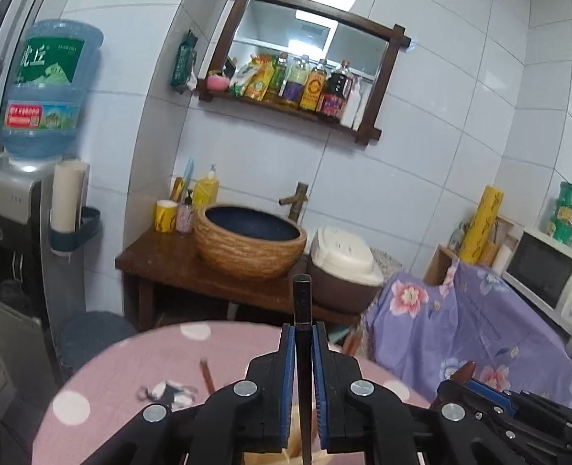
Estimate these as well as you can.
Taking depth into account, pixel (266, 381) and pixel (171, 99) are 1.037m apart.
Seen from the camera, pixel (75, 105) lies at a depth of 0.605m.
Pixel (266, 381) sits 0.079m from the camera.
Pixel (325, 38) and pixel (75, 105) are 0.966m apart.
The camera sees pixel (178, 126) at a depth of 1.055m.
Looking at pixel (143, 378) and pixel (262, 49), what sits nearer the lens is pixel (143, 378).
